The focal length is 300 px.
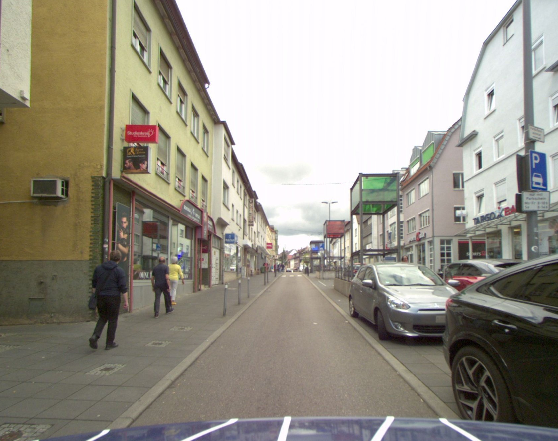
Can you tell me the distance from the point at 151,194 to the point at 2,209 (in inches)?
144

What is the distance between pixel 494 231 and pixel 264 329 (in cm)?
1770

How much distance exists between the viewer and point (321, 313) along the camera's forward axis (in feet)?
30.8

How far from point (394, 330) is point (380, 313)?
421 mm

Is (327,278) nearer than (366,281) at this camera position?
No

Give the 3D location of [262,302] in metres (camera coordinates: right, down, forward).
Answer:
(-0.66, 3.55, 12.69)

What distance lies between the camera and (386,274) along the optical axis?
651cm

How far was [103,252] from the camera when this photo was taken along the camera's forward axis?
24.4 feet

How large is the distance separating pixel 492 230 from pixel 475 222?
1949mm

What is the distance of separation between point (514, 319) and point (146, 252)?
2015 inches

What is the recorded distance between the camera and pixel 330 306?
10.8 meters

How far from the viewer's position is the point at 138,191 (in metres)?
8.75

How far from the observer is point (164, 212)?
11.1 metres

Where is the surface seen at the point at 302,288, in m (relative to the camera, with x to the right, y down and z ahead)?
(1.52, 4.26, 18.50)

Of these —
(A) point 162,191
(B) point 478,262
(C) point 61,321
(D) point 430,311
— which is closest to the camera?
(D) point 430,311

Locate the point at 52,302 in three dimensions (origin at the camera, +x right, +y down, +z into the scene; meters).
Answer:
(-5.35, 1.97, 7.17)

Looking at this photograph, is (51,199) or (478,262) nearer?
(51,199)

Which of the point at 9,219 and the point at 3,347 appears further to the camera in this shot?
the point at 9,219

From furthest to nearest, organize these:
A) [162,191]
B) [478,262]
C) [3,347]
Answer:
[478,262], [162,191], [3,347]

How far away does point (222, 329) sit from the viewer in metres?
7.47

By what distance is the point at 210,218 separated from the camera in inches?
684

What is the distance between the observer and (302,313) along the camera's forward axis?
952 cm

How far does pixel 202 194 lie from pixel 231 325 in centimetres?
970
